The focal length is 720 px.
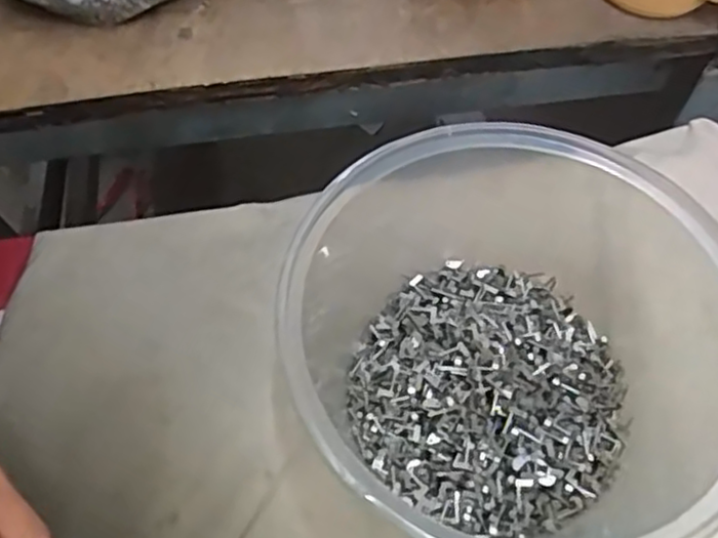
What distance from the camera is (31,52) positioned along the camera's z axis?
327 millimetres

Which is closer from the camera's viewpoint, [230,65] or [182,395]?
[182,395]

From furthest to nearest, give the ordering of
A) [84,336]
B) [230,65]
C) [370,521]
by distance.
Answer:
[230,65]
[84,336]
[370,521]

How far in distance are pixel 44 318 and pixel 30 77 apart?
114 mm

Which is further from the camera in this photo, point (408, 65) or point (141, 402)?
point (408, 65)

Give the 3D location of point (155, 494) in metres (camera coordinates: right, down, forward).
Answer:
(-0.071, 0.077, 0.255)

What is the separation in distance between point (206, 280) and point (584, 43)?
0.204m

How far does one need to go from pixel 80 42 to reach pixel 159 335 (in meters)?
0.149

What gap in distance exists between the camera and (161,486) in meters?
0.256

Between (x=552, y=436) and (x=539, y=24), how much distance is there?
0.193 m

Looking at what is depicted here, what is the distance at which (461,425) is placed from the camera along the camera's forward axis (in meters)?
0.262

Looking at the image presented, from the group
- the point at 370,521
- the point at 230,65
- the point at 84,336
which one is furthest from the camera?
the point at 230,65

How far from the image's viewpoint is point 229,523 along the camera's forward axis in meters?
0.249

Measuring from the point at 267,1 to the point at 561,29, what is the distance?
0.467 ft

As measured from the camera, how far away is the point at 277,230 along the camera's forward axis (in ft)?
1.039

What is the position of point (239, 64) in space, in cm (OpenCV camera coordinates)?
(-5.5, -9.4, 32.1)

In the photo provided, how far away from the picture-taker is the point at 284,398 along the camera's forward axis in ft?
0.903

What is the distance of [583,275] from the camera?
0.287 m

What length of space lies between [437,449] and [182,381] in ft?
0.322

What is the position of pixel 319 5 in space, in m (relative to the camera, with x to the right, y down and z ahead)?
(-0.019, -0.129, 0.342)

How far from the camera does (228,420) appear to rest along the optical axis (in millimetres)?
270

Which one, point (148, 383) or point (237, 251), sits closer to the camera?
point (148, 383)

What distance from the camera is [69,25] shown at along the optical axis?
33.2 centimetres
